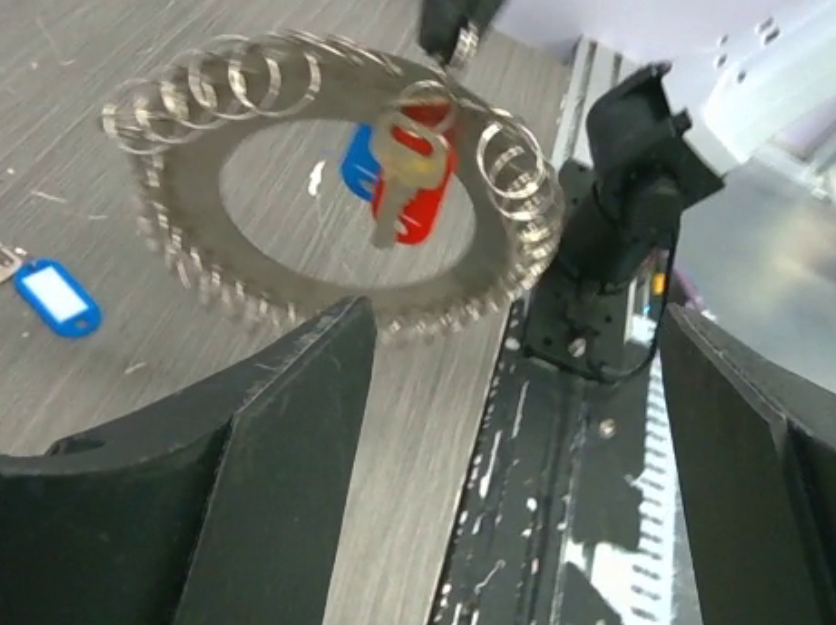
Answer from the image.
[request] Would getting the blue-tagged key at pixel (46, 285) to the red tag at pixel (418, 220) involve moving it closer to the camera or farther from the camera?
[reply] closer
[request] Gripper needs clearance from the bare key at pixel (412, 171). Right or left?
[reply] right
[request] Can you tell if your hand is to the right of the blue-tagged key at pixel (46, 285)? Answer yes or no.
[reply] yes
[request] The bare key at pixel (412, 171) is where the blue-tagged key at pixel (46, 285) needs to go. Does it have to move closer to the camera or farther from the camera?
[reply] closer
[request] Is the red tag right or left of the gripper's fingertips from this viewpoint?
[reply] left
